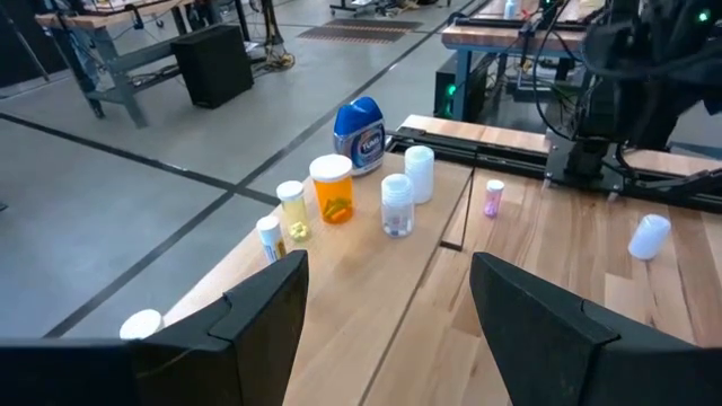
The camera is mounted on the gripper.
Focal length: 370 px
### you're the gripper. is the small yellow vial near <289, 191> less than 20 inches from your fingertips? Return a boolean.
true

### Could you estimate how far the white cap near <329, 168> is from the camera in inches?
approx. 15.2 inches

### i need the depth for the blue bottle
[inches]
approx. 17.6 inches

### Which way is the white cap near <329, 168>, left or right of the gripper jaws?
left

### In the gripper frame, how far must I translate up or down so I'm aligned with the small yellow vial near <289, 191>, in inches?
2.2 inches down

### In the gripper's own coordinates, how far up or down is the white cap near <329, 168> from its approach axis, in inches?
1.5 inches down

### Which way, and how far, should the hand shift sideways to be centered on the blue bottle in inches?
0.6 inches left

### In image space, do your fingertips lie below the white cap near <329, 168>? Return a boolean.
true

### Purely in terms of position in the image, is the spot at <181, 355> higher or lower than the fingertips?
lower

